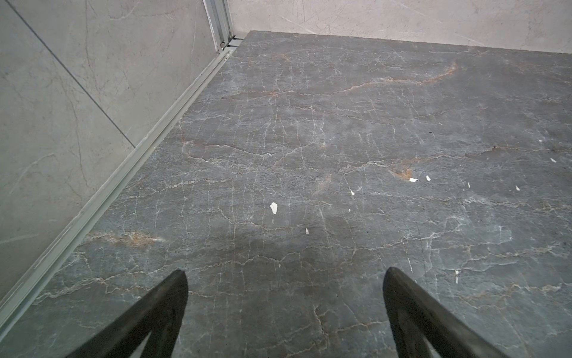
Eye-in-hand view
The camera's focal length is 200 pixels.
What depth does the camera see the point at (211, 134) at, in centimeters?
Approx. 23.0 centimeters
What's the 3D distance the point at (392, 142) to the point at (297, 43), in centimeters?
Approx. 23.9 centimeters
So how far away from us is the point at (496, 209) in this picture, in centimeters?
Approx. 16.5 centimeters
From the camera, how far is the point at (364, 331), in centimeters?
Approx. 12.5 centimeters
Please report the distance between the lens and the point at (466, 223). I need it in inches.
Approx. 6.3 inches
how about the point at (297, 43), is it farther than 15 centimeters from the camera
Yes
